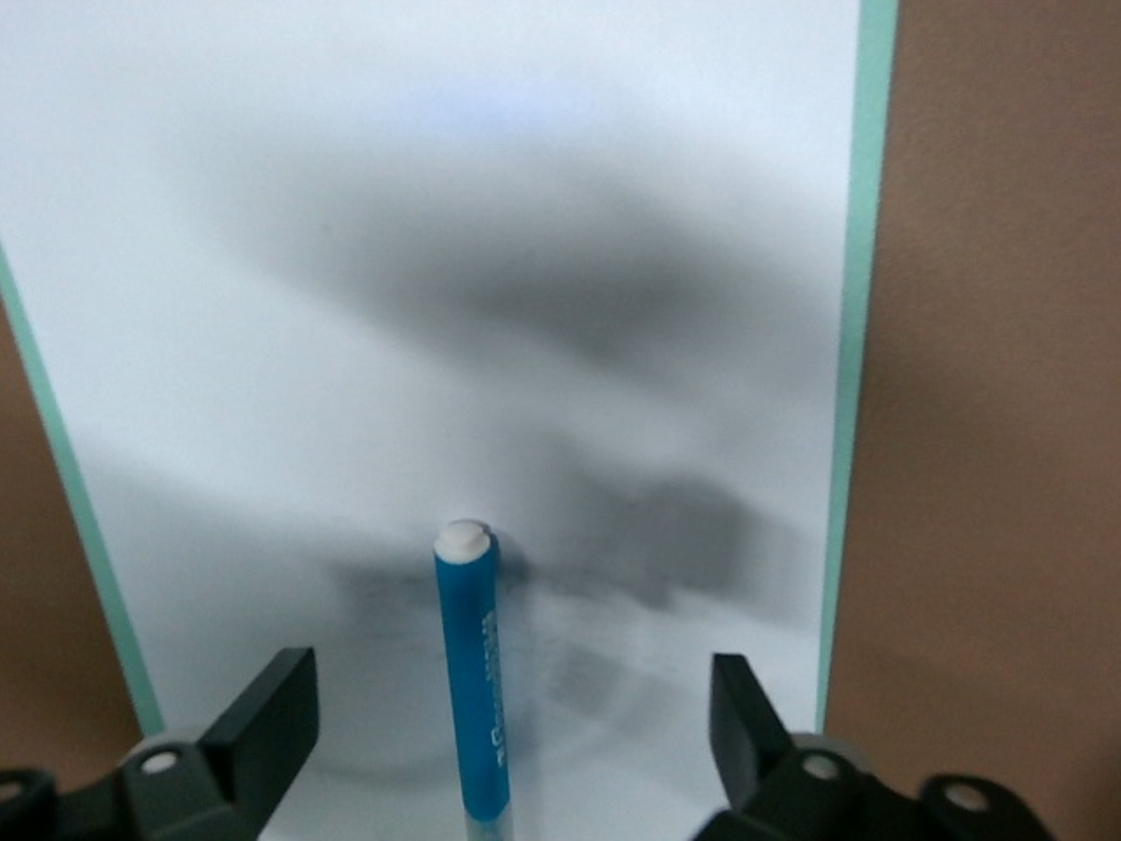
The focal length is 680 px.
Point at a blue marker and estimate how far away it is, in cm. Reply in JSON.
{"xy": [465, 544], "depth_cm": 18.5}
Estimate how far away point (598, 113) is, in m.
0.153
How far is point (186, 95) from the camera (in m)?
0.157
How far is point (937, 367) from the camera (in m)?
0.169
